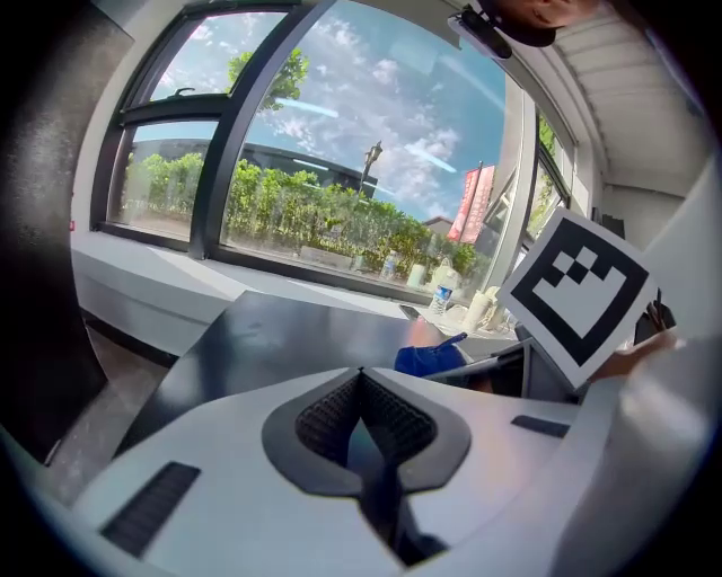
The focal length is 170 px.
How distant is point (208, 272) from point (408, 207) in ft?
3.079

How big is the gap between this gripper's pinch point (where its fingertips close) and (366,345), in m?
0.139

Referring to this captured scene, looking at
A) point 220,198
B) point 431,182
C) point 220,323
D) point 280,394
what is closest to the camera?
point 280,394

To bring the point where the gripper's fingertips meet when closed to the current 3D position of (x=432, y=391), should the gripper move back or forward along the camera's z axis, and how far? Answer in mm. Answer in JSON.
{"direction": "back", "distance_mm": 37}

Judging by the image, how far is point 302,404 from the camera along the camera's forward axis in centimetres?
6.4

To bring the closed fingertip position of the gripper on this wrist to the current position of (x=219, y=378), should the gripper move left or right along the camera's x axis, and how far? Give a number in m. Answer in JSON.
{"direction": "left", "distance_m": 0.132}

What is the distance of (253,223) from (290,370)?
756 mm

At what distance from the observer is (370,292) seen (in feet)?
2.680

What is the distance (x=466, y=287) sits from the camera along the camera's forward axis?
113.2cm

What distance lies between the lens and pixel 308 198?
2.311 ft

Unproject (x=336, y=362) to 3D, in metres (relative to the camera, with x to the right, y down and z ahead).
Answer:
(-0.027, 0.091, 0.193)

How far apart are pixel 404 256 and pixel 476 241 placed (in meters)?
0.584

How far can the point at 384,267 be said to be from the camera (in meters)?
0.913

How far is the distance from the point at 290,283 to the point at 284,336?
18.82 inches

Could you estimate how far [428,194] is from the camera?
0.831 metres

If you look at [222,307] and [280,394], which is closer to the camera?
[280,394]

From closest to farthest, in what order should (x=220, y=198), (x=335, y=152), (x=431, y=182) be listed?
(x=220, y=198)
(x=335, y=152)
(x=431, y=182)

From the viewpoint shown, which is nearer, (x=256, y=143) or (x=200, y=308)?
(x=200, y=308)

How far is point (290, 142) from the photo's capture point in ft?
1.944

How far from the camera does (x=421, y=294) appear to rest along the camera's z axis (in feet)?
2.988

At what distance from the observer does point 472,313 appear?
72.4cm

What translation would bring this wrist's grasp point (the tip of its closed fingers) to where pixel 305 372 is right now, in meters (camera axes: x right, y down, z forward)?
(-0.065, 0.037, 0.054)

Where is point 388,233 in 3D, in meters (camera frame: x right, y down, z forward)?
(0.150, -0.273, 0.856)

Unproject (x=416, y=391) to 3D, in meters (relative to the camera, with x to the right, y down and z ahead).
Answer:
(0.028, 0.052, 0.075)

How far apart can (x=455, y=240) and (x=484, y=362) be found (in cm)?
107.8

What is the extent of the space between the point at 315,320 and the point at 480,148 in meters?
1.409

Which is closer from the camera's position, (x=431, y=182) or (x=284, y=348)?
(x=284, y=348)
